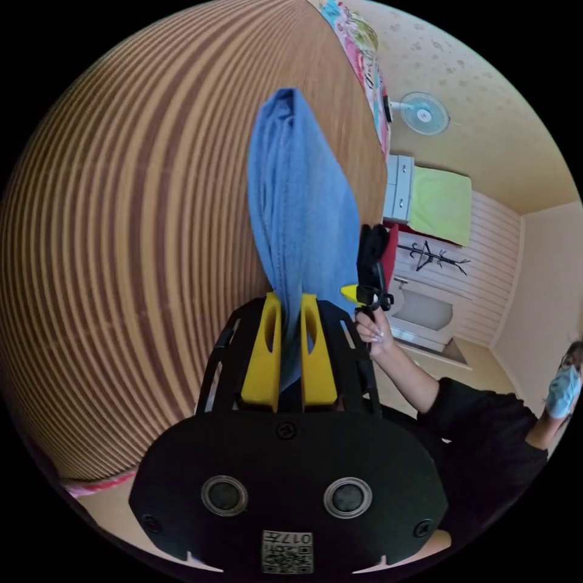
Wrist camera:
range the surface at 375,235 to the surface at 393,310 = 224.5 cm
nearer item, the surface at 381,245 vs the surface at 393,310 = The surface at 381,245
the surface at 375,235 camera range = 64.4 cm
